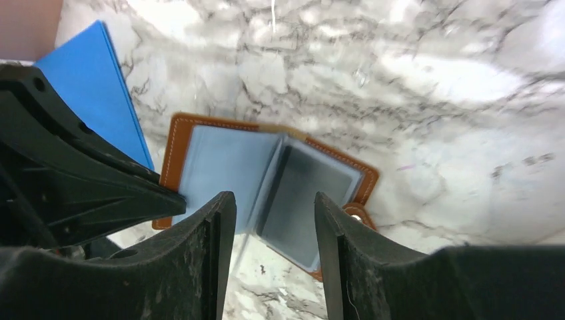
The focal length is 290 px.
the blue board @ (79,68) offset from gripper (L/R):
21.3 cm to the left
distance from fingertips to the brown card holder @ (185,121):
7.6 cm
fingertip plane to the blue board @ (79,68):
19.2 cm
